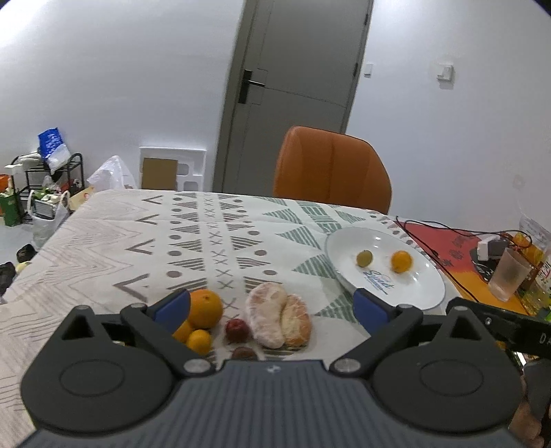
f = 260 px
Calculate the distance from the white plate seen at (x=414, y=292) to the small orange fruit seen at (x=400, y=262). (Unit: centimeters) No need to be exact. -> Close to 6 centimeters.
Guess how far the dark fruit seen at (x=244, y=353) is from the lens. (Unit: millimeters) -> Its depth is about 205 millimeters.
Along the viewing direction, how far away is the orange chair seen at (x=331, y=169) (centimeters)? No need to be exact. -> The depth is 86 centimeters.
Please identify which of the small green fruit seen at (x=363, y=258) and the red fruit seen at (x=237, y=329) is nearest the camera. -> Looks like the red fruit.
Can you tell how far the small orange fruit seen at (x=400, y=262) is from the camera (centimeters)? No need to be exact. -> The small orange fruit seen at (x=400, y=262) sits about 38 centimeters away.
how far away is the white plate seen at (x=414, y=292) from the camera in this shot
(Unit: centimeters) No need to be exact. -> About 35 centimeters from the camera.
